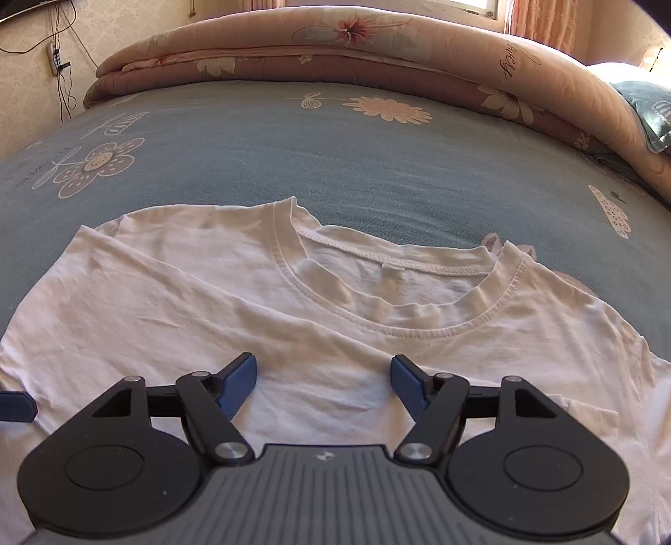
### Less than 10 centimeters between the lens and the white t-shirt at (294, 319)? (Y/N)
N

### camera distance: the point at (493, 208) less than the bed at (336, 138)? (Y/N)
Y

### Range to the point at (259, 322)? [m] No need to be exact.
Around 0.17 meters

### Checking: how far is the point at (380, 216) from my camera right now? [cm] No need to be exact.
Around 24 centimeters

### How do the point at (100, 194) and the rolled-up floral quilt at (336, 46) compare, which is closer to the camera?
The point at (100, 194)

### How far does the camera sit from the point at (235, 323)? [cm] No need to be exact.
Around 17 centimeters

